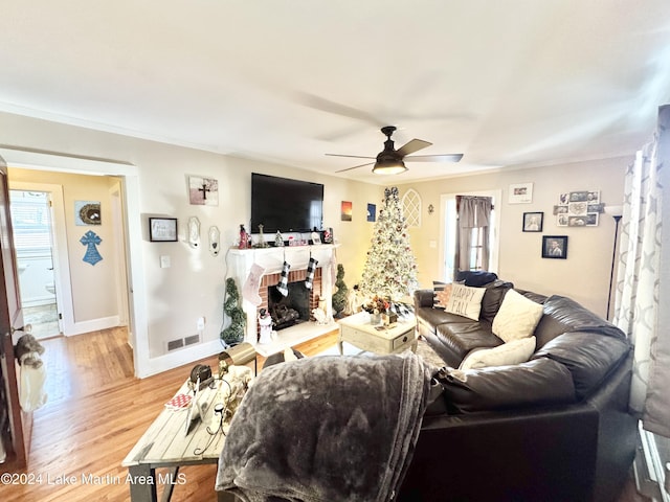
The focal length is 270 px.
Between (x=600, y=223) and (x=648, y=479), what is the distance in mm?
2783

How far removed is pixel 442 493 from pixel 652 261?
159 cm

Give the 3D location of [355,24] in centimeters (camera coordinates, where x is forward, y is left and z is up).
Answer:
(117, -9, 98)

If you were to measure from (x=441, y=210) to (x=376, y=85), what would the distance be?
3475 mm

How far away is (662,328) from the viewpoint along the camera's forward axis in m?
1.32

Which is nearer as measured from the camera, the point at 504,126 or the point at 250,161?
the point at 504,126

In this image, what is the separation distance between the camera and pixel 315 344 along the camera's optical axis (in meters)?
3.63

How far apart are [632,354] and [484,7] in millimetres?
2066

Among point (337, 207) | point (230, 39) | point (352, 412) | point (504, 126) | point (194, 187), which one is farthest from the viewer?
point (337, 207)

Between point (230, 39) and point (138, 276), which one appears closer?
point (230, 39)

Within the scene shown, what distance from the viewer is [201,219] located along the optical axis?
308cm

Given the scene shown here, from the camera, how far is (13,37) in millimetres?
1259

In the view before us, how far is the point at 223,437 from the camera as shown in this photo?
1307 mm

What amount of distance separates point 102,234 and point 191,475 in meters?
3.81

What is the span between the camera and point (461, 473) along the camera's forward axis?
1091 millimetres

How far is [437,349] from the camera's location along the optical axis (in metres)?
2.95

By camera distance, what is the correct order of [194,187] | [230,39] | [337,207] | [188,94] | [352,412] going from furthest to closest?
[337,207], [194,187], [188,94], [230,39], [352,412]

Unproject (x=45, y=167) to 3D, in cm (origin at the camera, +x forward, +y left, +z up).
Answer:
(221, 235, 67)

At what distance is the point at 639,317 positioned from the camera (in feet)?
5.06

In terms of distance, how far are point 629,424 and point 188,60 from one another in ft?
10.4

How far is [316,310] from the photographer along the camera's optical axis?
13.8 feet

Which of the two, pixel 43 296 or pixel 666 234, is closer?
pixel 666 234

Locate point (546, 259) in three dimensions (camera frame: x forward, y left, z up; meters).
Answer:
(3.70, -2.88, -0.12)
